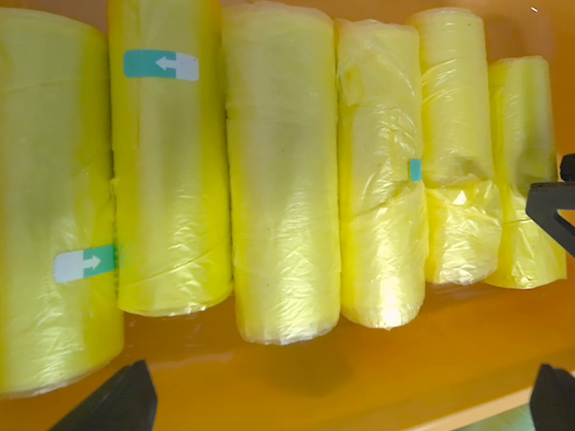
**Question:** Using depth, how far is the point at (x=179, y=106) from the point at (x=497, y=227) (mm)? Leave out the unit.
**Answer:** 166

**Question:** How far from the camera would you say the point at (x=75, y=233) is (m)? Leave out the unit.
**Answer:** 0.160

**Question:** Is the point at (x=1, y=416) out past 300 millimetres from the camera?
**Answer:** no

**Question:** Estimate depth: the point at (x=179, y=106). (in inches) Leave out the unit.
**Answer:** 6.3

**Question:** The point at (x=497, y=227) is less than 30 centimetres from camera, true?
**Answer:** yes

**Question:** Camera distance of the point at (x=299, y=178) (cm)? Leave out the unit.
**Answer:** 16.1

